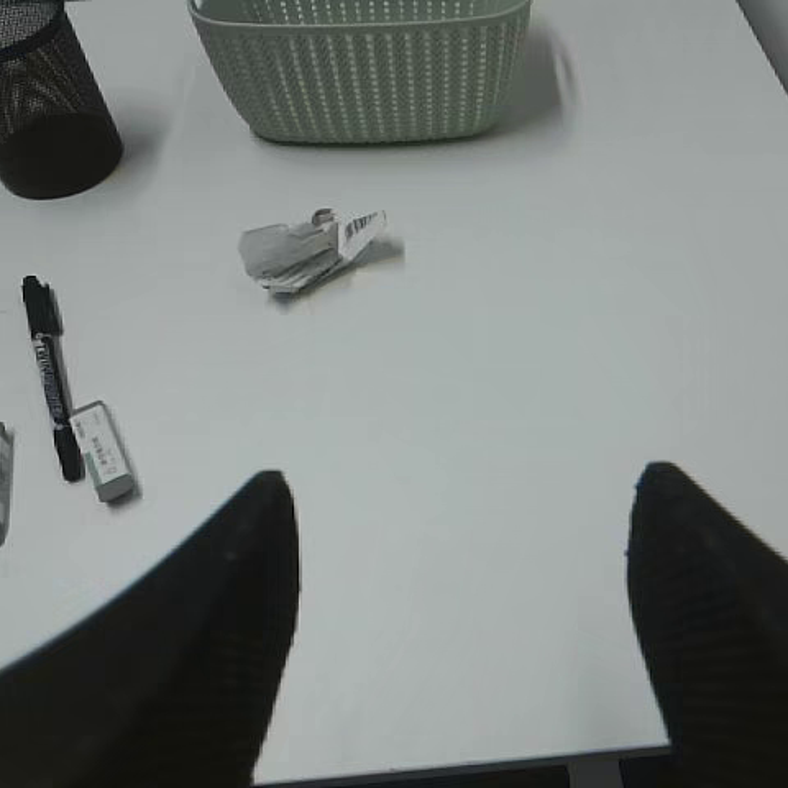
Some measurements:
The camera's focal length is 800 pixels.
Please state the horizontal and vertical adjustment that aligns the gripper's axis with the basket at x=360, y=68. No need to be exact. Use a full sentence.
In the wrist camera view, aligning the jaws with the basket takes a move of 5 cm to the left and 4 cm up.
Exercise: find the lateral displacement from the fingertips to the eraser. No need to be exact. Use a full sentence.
With respect to the gripper tips, the lateral displacement of the eraser is 16 cm to the left.
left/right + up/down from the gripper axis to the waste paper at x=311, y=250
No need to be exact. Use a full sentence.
In the gripper frame, pointing the fingers straight at the waste paper at x=311, y=250 calls for a shift of 8 cm to the left and 5 cm down.
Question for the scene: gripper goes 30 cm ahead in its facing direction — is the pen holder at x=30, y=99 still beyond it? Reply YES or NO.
YES
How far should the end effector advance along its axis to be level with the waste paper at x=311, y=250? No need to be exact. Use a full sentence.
The forward distance from the fingertips along the gripper's axis to the waste paper is 31 cm.
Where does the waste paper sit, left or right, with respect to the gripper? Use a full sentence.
The waste paper is positioned to the gripper's left.
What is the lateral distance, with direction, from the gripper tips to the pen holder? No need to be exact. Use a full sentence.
The TCP must translate sideways to align with the pen holder, by 22 cm to the left.
